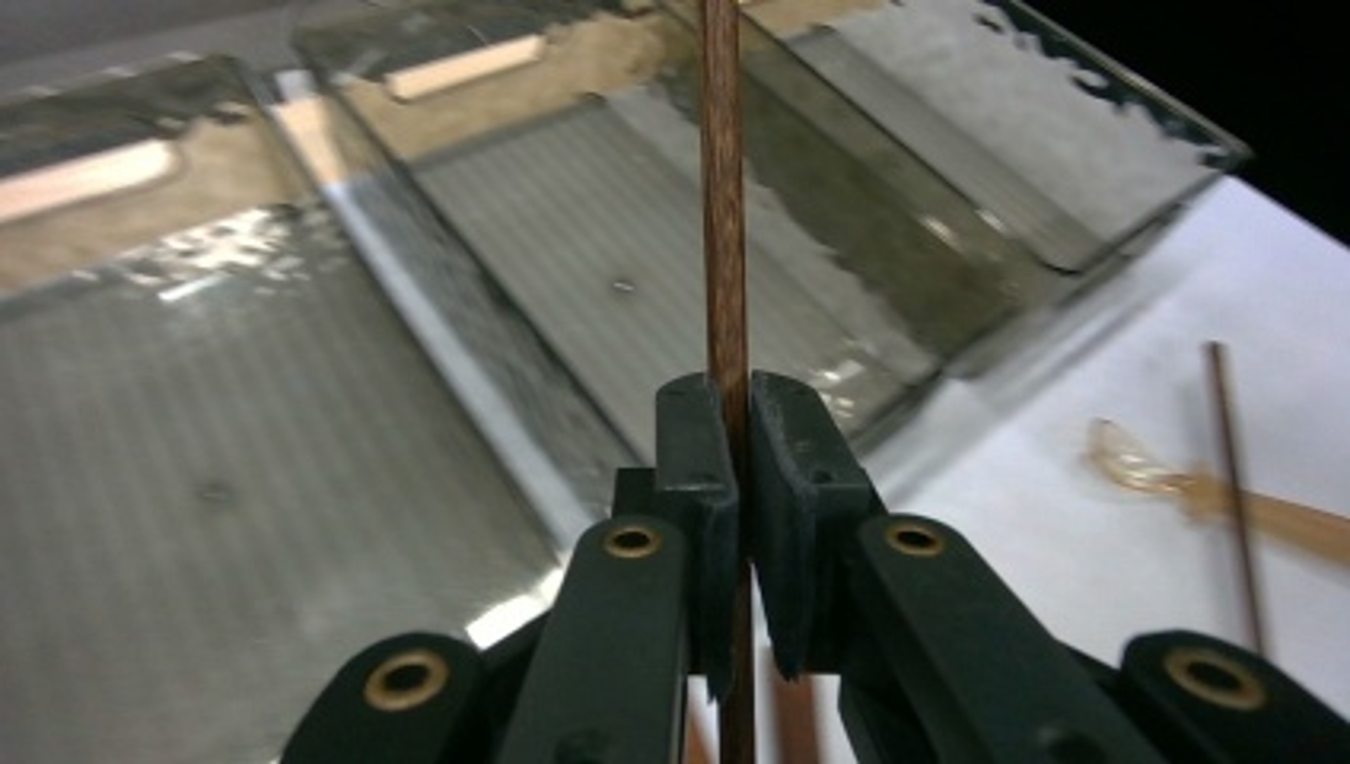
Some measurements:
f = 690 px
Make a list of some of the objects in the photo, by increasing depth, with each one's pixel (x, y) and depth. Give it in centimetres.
clear glass tray: [230, 469], 24.7 cm
clear glass tray: [899, 243], 27.7 cm

